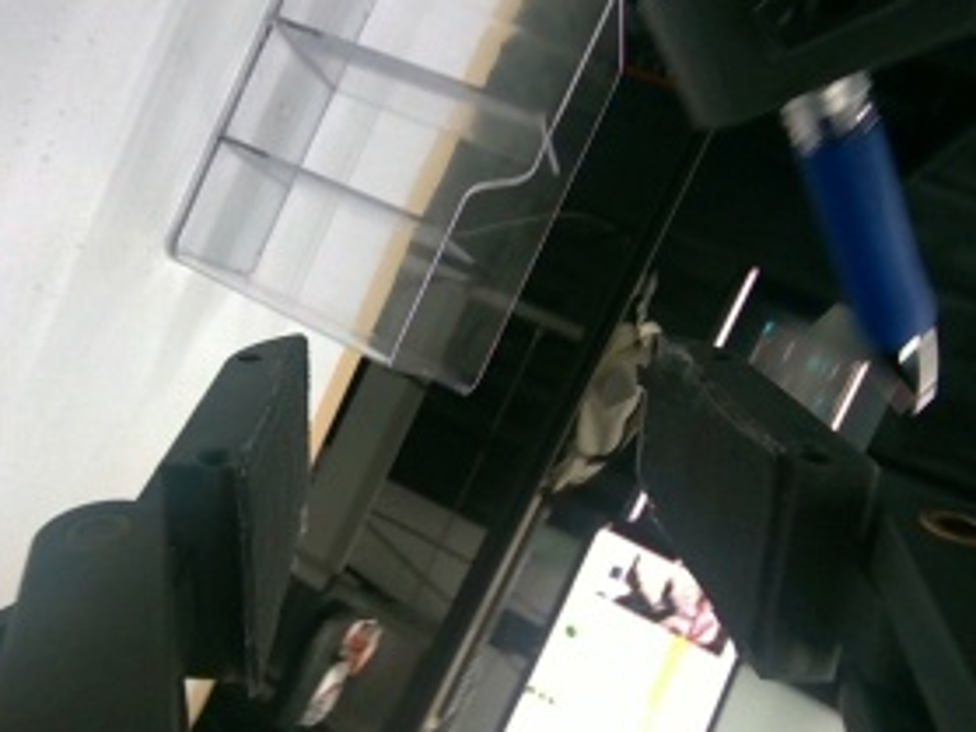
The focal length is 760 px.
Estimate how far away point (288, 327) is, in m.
0.35
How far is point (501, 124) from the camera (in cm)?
21.5
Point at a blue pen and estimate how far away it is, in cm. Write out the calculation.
Location: (837, 141)
Opposite edges: (834, 259), (911, 235)
Apparent span = sqrt((911 - 834)**2 + (259 - 235)**2) = 81 px
True span ~ 1.3 cm
Depth = focal length * true span / apparent span = 760 * 1.3 / 81 = 12.2 cm
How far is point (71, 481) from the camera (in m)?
0.26
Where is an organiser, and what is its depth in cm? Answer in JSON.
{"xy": [428, 82], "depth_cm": 22.3}
